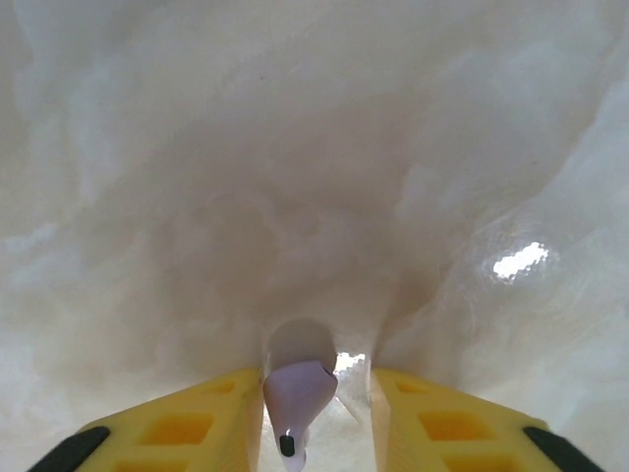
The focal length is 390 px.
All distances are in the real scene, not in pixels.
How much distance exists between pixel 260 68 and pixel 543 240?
2.58 inches

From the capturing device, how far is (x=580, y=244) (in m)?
0.079

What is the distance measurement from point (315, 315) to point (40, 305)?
0.211ft

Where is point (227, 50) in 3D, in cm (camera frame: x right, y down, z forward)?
(-1.6, -3.4, 7.0)

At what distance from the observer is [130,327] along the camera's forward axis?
0.295ft

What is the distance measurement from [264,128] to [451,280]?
0.050 m

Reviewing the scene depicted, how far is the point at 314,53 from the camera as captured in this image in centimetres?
6.9

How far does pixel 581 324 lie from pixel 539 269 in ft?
0.057

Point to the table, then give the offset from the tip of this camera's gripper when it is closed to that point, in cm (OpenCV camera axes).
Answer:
(325, 177), offset (0.2, -4.8, -1.7)

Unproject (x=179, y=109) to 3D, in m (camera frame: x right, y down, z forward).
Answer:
(-0.026, -0.025, 0.074)

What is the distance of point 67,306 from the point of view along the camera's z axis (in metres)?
0.089

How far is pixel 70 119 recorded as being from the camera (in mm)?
75

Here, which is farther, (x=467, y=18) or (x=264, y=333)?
(x=264, y=333)

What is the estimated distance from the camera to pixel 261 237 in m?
0.081

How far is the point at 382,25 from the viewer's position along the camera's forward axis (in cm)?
6.8

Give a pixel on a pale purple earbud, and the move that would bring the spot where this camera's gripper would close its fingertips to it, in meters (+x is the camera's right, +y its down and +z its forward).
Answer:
(297,393), offset (-0.004, -0.002, -0.010)

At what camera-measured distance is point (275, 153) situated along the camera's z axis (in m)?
0.076
